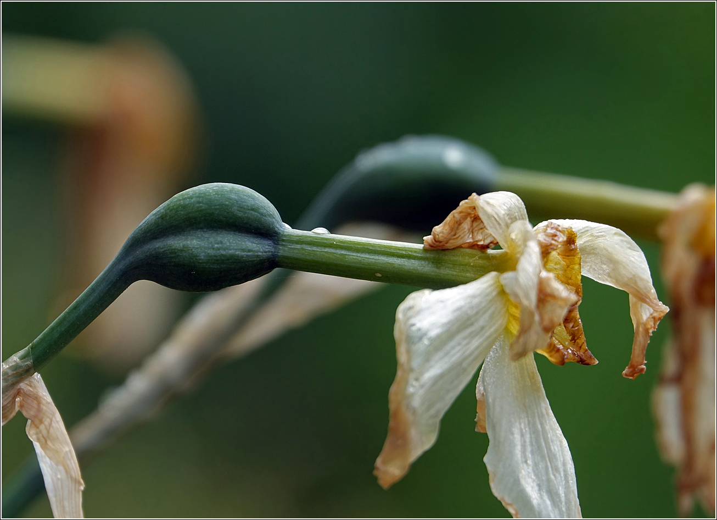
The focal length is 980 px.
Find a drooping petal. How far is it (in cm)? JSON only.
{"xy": [437, 363], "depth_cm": 8.7}
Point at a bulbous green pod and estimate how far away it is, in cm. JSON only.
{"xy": [179, 254], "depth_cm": 8.8}
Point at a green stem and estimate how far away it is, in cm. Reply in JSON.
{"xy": [384, 259], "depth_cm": 8.8}
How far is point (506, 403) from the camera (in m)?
0.091
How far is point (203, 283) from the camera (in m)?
0.088
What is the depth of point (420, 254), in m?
0.090
